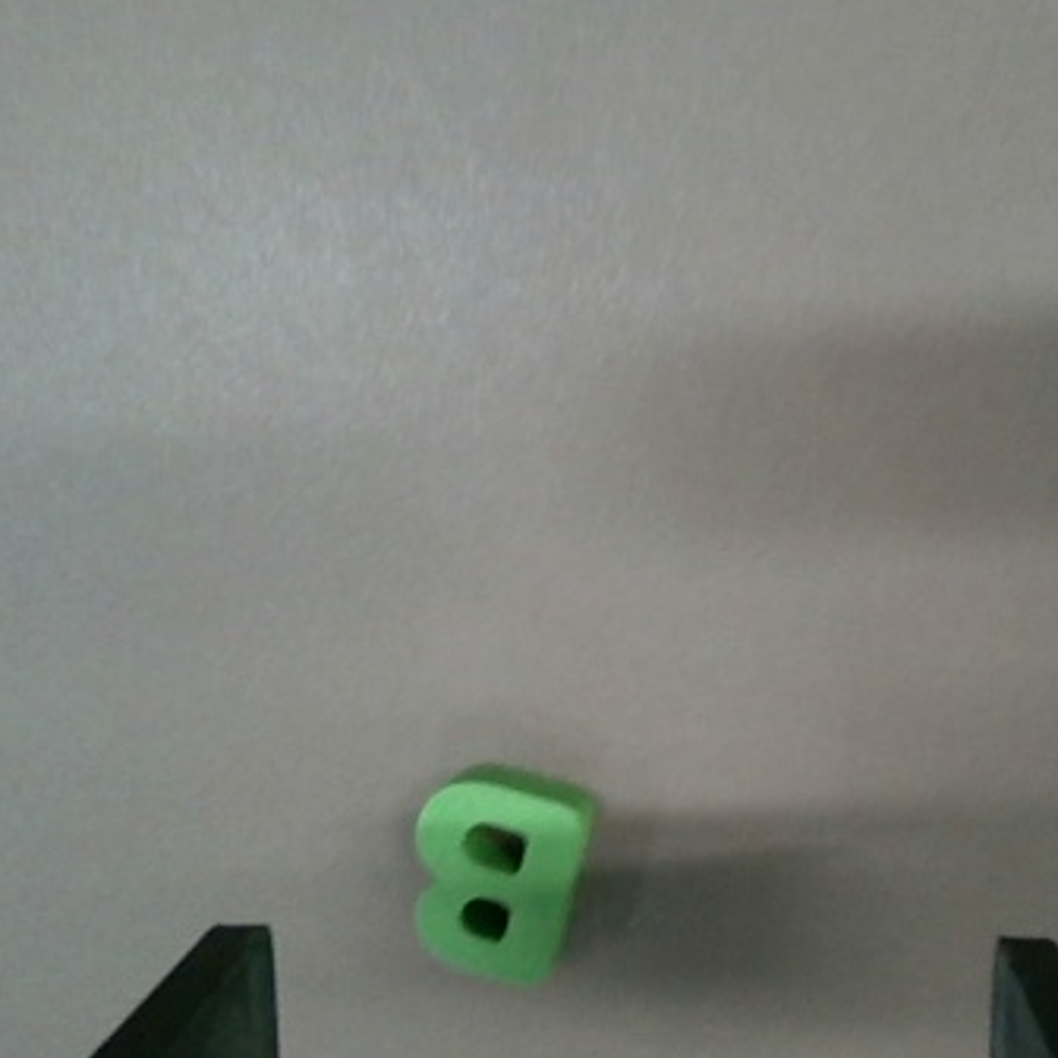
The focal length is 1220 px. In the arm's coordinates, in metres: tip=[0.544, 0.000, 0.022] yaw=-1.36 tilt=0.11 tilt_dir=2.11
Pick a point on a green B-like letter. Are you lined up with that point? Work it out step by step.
Green B-like letter: at (502, 842)
Going straight down, the gripper lands at: (667, 901)
Gap right in the picture: about -0.027 m
Gap up in the picture: about 0.009 m
Picture right, in the arm's axes = (cos(yaw), sin(yaw)) = (cos(-1.36), sin(-1.36)) = (0.209, -0.978)
Picture up, in the arm's axes = (-sin(yaw), cos(yaw)) = (0.978, 0.209)
Move = gap right * picture right + gap up * picture up = -0.027 * (0.209, -0.978) + 0.009 * (0.978, 0.209) = (0.003, 0.028) m
Goal = tip + move = (0.544, 0.000) + (0.003, 0.028) = (0.547, 0.028) m
Length of the move = sqrt(0.003^2 + 0.028^2) = 0.028 m
Lined up (within 0.02 m)? 0.028 >= 0.02, so no
